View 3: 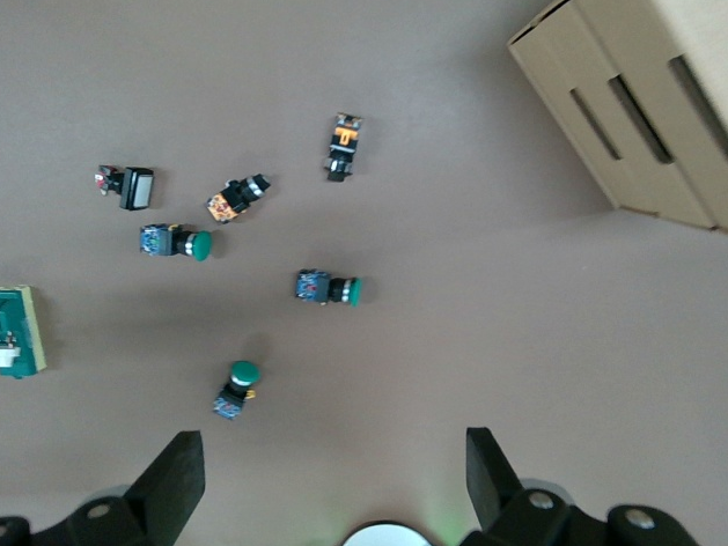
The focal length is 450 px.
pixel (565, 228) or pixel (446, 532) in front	pixel (565, 228)
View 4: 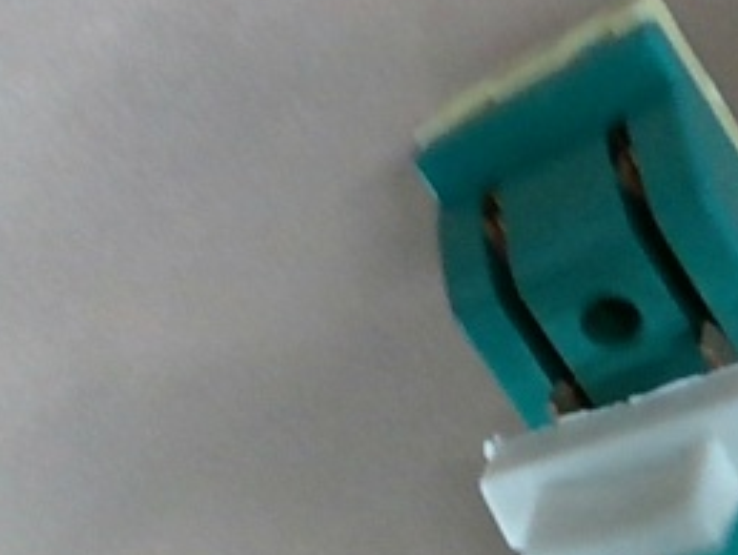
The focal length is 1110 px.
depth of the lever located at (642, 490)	14.5cm
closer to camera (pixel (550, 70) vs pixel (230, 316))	pixel (550, 70)
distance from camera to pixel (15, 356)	25.2cm
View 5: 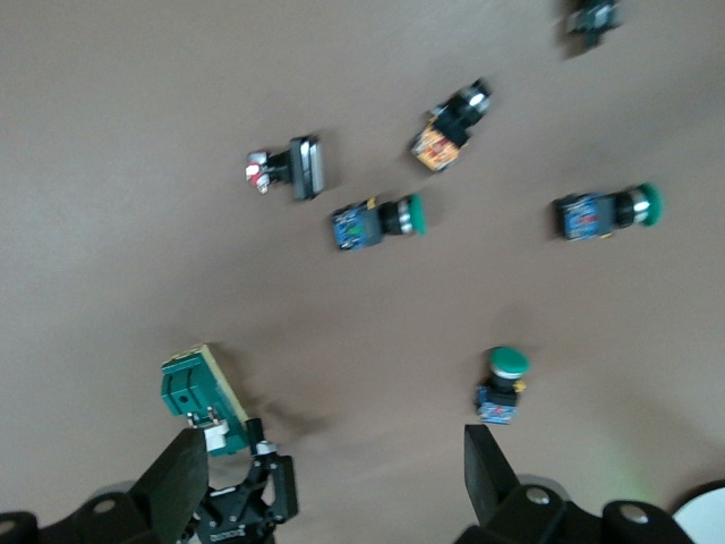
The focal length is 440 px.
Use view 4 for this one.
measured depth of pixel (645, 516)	14.1cm
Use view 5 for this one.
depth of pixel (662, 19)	34.4cm
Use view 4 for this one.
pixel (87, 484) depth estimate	26.5cm
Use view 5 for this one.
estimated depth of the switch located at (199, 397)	42.4cm
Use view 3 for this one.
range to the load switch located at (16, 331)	58.1cm
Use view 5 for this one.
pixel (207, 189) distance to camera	39.5cm
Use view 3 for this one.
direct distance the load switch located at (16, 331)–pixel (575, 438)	78.1cm
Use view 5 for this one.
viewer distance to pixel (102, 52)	35.5cm
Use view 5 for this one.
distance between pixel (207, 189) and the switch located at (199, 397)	19.9cm
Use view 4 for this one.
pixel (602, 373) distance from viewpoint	16.2cm
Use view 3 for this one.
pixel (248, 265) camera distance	58.3cm
